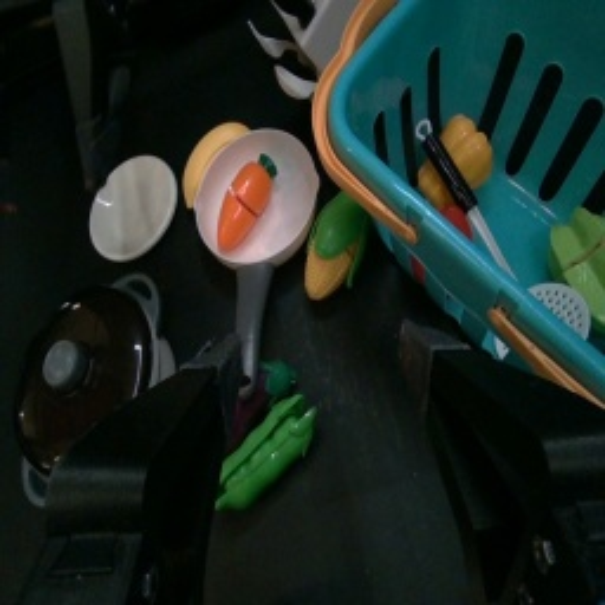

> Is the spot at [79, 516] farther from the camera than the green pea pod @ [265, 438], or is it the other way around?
The green pea pod @ [265, 438]
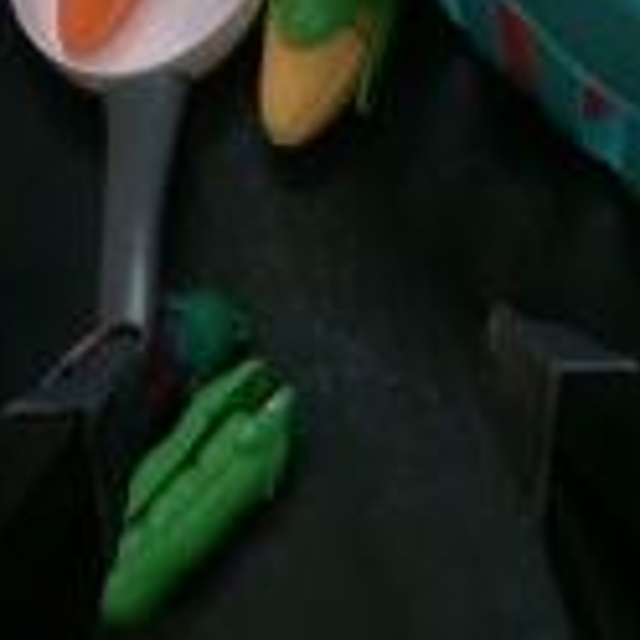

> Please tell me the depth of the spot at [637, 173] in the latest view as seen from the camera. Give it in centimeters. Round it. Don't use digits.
Twenty-six centimetres
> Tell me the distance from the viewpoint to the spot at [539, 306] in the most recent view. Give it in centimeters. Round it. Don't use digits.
Twenty-eight centimetres
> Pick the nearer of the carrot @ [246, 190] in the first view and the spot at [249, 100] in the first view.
The carrot @ [246, 190] in the first view
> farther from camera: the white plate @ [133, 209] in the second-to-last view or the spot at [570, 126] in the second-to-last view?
The white plate @ [133, 209] in the second-to-last view
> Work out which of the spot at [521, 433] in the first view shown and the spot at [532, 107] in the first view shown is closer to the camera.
The spot at [521, 433] in the first view shown
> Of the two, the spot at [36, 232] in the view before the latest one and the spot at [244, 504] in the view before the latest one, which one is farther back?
The spot at [36, 232] in the view before the latest one
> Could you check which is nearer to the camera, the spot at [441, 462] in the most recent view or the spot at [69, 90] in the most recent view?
The spot at [441, 462] in the most recent view
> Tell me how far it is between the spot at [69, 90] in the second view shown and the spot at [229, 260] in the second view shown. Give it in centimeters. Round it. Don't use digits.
Ten centimetres
